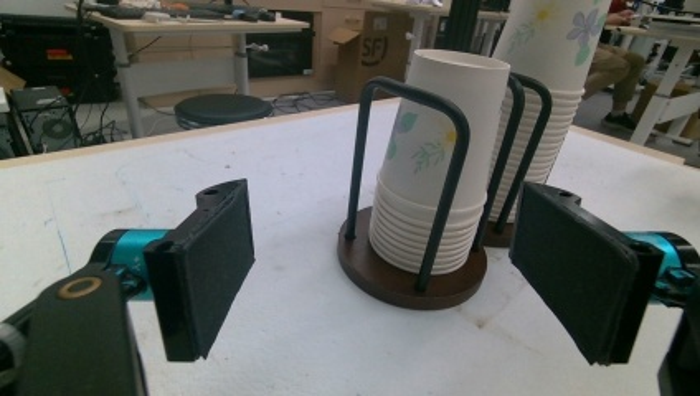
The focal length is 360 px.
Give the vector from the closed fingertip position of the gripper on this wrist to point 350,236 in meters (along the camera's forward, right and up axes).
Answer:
(0.143, -0.009, -0.020)

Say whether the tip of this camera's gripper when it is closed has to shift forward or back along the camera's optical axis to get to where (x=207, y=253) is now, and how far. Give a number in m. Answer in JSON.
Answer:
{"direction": "back", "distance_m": 0.036}

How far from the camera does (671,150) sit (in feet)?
8.226

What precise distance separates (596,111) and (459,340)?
3.845 metres

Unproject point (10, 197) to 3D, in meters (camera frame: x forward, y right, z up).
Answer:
(0.285, -0.272, 0.001)

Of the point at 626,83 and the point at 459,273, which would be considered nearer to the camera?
the point at 459,273

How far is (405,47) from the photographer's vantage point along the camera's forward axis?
2646 mm

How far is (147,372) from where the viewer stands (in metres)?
0.173

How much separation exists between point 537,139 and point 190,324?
24.1cm

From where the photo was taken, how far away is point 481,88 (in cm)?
18.1

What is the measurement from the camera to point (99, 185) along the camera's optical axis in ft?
1.021

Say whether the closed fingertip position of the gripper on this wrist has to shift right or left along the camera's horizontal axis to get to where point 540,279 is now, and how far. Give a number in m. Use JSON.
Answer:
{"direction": "right", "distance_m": 0.040}

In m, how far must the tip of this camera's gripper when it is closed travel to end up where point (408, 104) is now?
0.107

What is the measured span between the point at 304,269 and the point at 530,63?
0.205 meters

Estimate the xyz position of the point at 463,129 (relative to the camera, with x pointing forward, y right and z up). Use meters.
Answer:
(0.164, 0.052, 0.031)

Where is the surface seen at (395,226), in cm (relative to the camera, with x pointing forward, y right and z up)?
(22.5, 2.8, -1.8)

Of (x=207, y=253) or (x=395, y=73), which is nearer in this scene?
(x=207, y=253)

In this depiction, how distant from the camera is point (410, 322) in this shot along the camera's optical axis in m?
0.213

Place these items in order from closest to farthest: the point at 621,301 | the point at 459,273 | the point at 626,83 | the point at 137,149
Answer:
1. the point at 621,301
2. the point at 459,273
3. the point at 137,149
4. the point at 626,83

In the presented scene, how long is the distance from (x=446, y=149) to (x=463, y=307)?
104 mm

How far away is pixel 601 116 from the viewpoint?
3.117 meters

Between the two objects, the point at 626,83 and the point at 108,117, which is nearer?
the point at 108,117

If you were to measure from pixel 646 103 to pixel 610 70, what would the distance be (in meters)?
0.440

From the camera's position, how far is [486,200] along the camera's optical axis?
23.3 cm

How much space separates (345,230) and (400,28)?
262.4 centimetres

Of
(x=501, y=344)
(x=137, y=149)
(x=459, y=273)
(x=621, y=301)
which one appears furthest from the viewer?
(x=137, y=149)

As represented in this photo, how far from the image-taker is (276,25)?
150.1 cm
